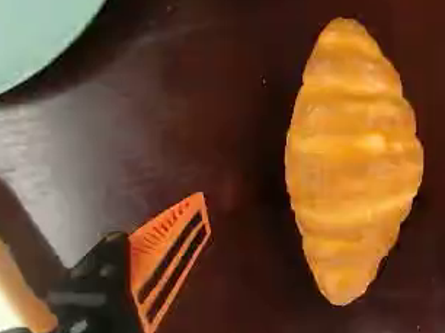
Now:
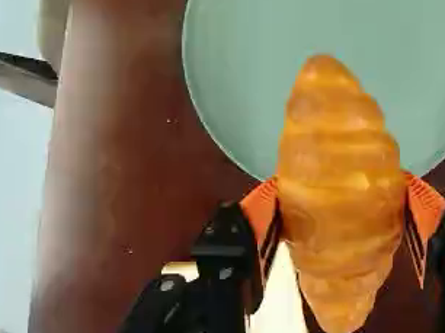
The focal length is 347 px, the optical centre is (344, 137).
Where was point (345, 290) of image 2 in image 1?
moved
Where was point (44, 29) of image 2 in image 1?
out of view
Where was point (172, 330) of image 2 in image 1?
on the gripper
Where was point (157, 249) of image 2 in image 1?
out of view
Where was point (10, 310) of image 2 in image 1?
out of view
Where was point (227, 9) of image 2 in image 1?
out of view
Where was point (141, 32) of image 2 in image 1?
out of view
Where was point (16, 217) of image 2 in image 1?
out of view
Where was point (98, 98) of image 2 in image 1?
out of view
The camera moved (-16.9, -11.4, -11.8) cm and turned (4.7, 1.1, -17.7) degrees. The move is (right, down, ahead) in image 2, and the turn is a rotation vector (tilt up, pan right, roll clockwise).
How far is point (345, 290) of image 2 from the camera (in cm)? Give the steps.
Match in image 1: it moved, so can't triangulate
Depth by eye ≈ 16.6 cm
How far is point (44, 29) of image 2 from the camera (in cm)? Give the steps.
Match in image 1: out of view, so can't triangulate
Depth by eye ≈ 54.4 cm
